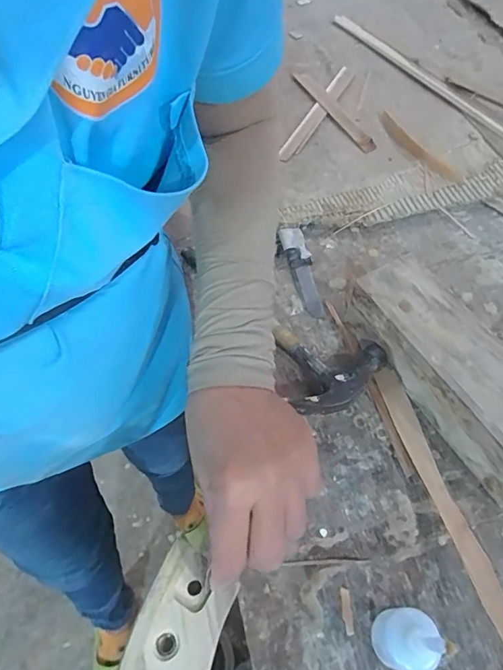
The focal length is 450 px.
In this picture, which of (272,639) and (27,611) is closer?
(272,639)

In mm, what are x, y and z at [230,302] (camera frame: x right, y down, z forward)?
(-14, -23, 308)

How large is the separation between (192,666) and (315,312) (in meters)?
0.299

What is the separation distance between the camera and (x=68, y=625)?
1.040m

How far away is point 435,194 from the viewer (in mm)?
528

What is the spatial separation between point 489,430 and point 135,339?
0.270m

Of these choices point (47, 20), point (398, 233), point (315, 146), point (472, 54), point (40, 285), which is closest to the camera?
point (47, 20)

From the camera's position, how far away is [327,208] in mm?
513

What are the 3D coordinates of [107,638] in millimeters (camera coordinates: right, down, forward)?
(-295, 624, 973)

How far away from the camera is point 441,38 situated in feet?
2.363

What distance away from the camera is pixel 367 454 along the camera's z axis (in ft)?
1.251

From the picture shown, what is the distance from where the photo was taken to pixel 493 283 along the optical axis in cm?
46.5

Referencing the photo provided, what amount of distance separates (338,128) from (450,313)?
34.6cm

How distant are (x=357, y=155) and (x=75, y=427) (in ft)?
1.530

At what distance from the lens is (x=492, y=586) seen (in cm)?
30.2

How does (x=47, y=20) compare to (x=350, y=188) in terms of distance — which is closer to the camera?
(x=47, y=20)

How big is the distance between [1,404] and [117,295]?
0.100 meters

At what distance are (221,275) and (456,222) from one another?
336 mm

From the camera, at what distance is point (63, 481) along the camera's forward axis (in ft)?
1.834

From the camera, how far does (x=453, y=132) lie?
1.943ft

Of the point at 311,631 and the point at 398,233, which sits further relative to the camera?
the point at 398,233

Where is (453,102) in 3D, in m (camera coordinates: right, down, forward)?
(0.286, -0.329, 0.612)

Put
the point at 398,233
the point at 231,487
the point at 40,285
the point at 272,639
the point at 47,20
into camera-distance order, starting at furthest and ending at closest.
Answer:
1. the point at 398,233
2. the point at 272,639
3. the point at 231,487
4. the point at 40,285
5. the point at 47,20
